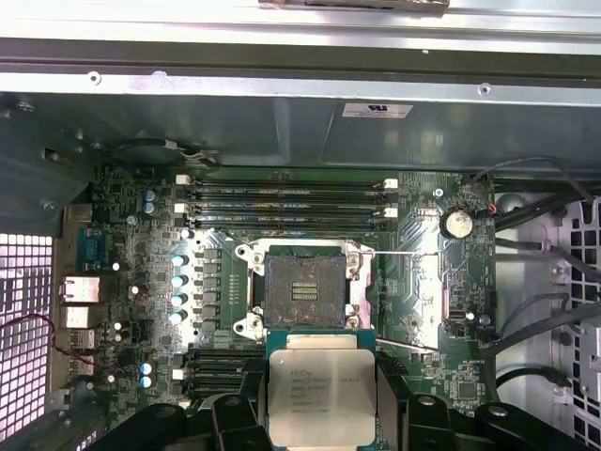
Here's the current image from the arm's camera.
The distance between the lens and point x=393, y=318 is 27.6 cm.
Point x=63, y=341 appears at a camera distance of 24.7 cm.
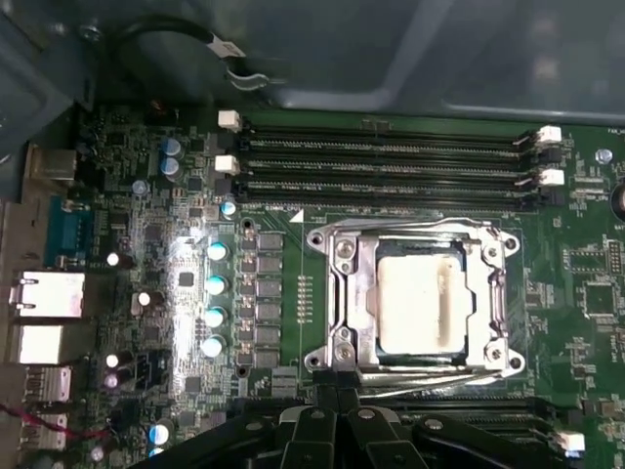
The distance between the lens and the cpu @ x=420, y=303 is 17.5 cm.
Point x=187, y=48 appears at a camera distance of 14.5 cm.
